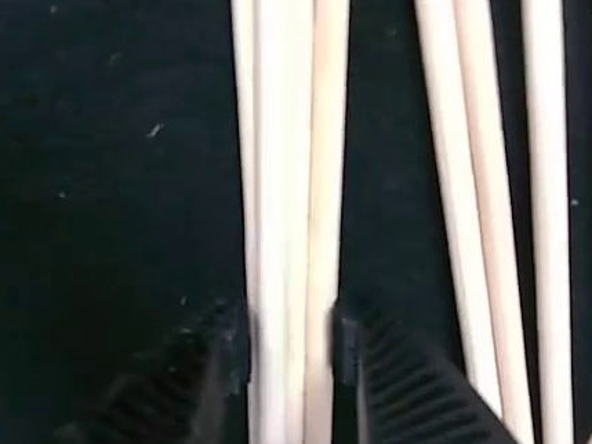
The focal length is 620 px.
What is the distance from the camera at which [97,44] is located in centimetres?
11.5

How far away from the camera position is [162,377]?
0.105 meters

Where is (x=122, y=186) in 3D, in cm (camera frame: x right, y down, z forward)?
(-3.3, -0.7, 12.2)

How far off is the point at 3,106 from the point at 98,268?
3.4cm

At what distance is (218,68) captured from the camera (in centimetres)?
11.6

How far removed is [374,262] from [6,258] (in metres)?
0.074

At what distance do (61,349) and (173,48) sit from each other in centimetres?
6.6

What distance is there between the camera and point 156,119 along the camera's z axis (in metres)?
0.118

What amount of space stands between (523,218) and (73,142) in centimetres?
9.0

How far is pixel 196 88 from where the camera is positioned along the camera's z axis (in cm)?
11.7

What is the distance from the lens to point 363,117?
122 millimetres

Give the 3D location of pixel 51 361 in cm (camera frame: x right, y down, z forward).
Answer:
(-5.1, 2.9, 13.3)

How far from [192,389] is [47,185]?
0.050 metres

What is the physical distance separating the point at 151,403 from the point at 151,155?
4.7 centimetres

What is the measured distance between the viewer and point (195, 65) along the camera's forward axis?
116mm

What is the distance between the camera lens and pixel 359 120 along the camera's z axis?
0.122 meters

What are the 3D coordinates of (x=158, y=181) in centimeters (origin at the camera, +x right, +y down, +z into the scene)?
(-2.6, -0.8, 12.2)

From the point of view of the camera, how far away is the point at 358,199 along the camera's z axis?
0.415ft
